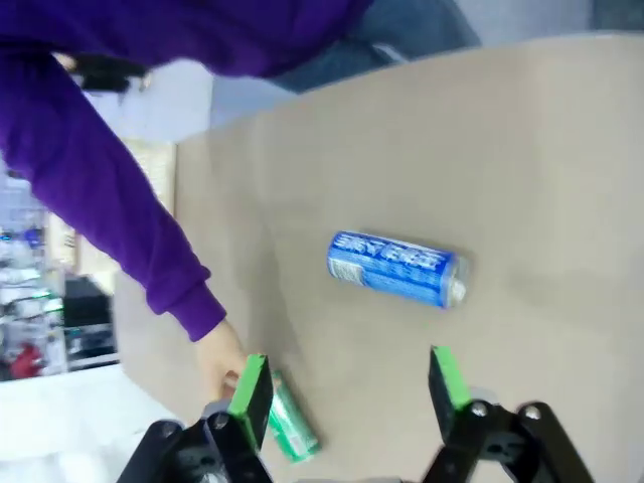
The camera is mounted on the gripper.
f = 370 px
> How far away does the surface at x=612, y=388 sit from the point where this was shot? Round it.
23 centimeters
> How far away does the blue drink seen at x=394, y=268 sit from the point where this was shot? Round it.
31 centimeters
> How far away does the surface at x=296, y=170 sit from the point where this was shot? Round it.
44 centimeters
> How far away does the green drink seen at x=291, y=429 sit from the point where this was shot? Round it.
42 centimeters
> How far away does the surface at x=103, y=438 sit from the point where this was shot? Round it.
144 centimeters
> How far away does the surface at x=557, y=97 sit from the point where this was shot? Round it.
25 centimeters
